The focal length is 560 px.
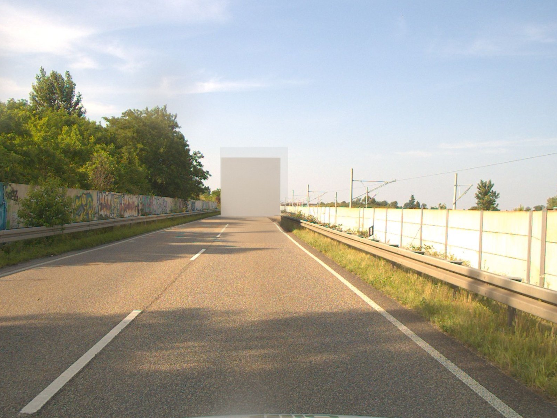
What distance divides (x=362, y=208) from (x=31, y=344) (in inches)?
2168

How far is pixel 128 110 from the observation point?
6023 centimetres

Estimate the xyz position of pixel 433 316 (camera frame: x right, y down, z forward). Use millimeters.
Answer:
(2152, 1412, 7852)

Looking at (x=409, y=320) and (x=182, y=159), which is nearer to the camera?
(x=409, y=320)

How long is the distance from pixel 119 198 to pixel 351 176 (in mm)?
37020

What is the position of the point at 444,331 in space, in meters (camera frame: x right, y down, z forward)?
(2.07, 1.46, 7.08)

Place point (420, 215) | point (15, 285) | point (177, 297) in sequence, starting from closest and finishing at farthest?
point (177, 297) < point (15, 285) < point (420, 215)

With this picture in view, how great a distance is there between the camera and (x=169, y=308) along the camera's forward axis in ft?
27.6

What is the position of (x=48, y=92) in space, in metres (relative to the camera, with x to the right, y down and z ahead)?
(-25.34, -12.23, 61.18)

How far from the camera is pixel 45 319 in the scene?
7.40 metres

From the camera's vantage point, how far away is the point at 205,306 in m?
8.62

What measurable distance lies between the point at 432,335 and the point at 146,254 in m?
11.9

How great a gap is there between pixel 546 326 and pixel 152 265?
9433 millimetres

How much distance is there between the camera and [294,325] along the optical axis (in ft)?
24.3

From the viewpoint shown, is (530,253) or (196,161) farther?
(196,161)

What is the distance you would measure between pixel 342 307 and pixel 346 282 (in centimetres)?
277

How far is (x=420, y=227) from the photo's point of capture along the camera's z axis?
3939 cm

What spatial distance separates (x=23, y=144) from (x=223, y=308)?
64.0ft

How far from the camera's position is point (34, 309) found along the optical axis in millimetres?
8066

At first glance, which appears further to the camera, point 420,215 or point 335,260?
point 420,215

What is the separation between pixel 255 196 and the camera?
31873mm

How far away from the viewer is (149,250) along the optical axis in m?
18.9

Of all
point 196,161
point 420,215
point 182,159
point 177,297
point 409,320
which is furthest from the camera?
point 196,161
